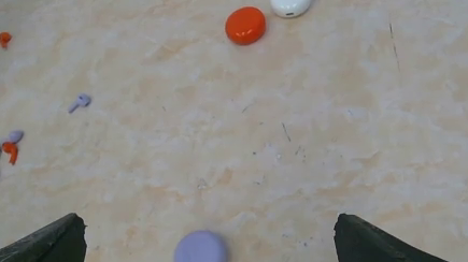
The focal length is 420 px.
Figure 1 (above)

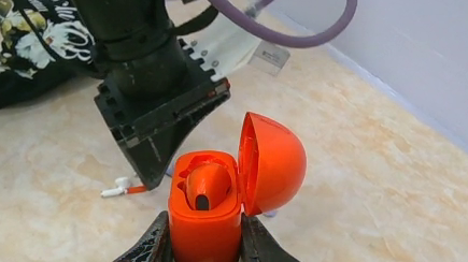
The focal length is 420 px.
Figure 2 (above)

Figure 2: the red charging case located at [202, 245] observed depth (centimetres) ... 11.3
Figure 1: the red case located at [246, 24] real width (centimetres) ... 4.8
